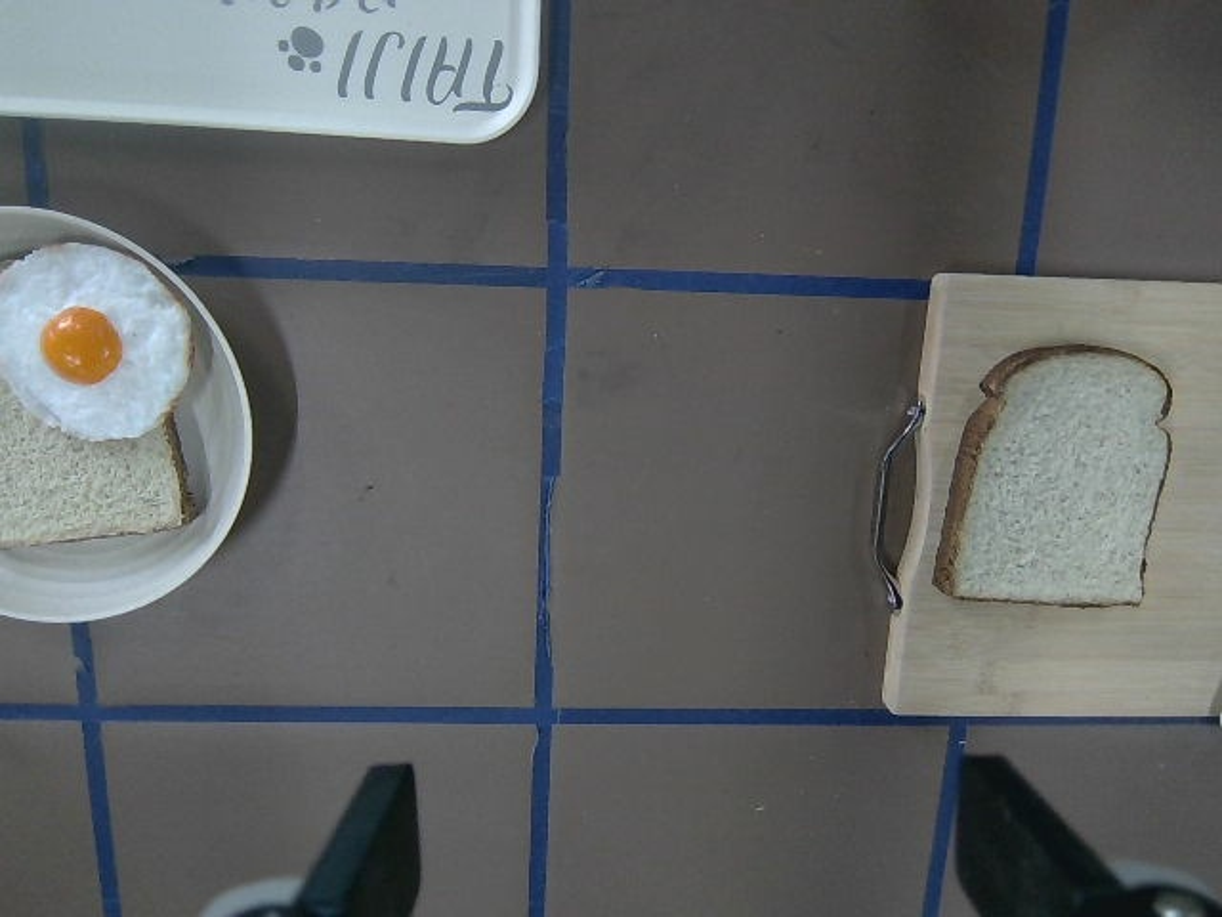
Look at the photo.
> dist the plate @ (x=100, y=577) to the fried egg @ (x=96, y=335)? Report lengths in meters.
around 0.126m
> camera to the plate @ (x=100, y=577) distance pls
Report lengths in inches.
around 17.5in
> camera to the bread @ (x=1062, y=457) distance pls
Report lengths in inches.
around 17.5in
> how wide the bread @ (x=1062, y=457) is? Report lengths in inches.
around 4.2in
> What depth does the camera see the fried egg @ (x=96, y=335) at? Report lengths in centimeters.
around 40.1cm
